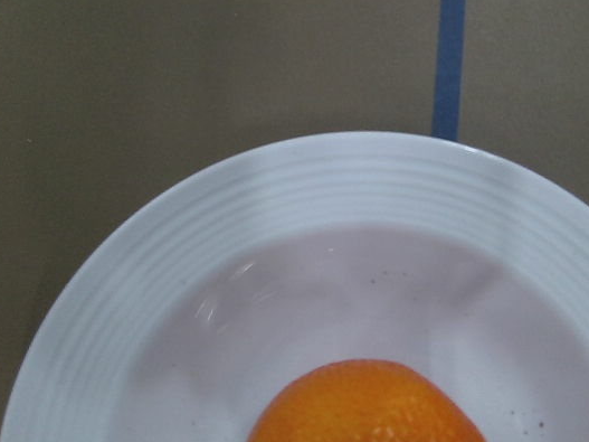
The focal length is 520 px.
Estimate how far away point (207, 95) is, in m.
0.198
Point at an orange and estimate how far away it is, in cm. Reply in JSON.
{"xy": [368, 424], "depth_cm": 13.2}
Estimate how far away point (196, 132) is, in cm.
19.6
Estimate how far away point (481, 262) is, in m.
0.167
